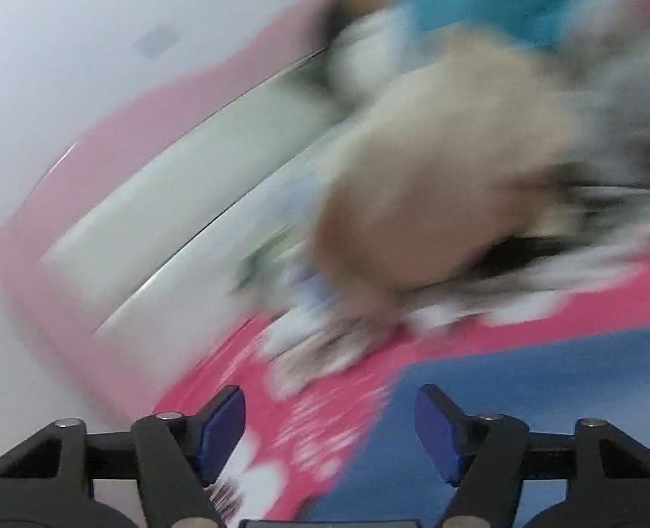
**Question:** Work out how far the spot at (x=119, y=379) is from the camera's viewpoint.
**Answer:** 852 mm

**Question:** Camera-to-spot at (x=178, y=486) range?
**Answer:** 67 mm

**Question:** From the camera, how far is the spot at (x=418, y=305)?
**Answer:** 492 mm

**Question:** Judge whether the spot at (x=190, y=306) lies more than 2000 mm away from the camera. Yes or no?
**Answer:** no

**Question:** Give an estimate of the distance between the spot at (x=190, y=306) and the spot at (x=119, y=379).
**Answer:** 212 mm

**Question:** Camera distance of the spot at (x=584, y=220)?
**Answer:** 405 mm

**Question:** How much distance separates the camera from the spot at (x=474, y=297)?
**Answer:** 481 mm

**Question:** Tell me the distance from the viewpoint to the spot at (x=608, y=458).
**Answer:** 73 mm

